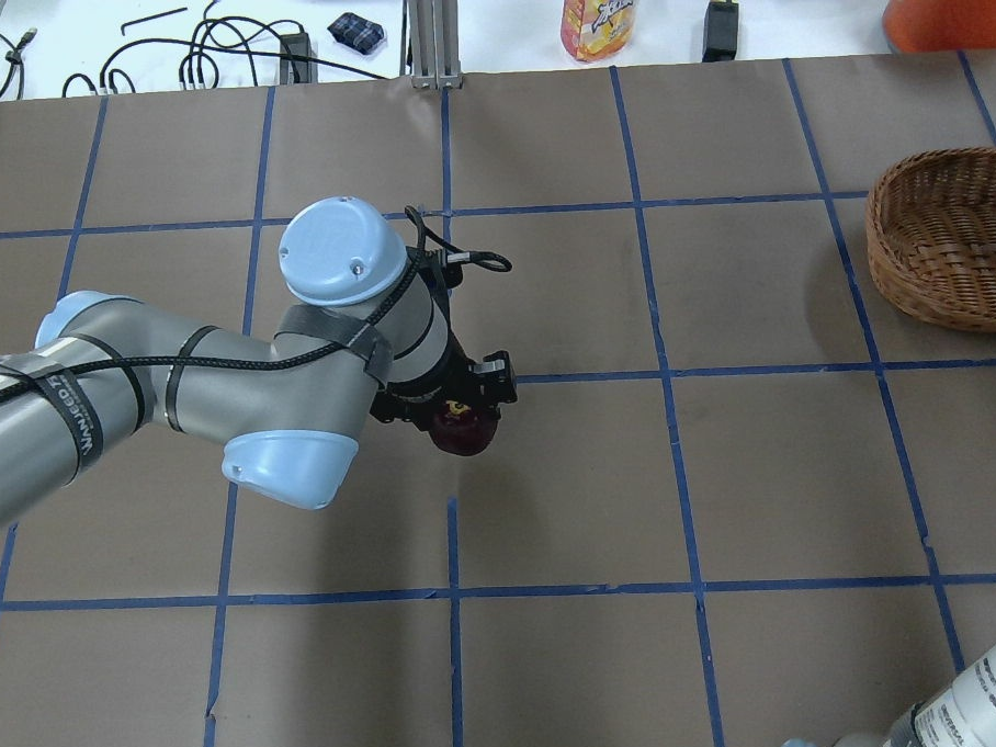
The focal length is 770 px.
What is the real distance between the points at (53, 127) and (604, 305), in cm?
81.2
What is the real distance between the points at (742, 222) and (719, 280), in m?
0.092
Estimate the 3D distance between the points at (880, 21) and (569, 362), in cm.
79.5
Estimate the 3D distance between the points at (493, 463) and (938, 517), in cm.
46.3
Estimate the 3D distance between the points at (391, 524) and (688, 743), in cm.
35.5
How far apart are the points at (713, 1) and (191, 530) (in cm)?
108.7
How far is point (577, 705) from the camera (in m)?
0.737
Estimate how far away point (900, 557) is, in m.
0.777
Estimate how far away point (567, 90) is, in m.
1.051
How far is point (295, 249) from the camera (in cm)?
48.5
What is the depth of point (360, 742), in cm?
73.4
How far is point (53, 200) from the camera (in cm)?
103.4
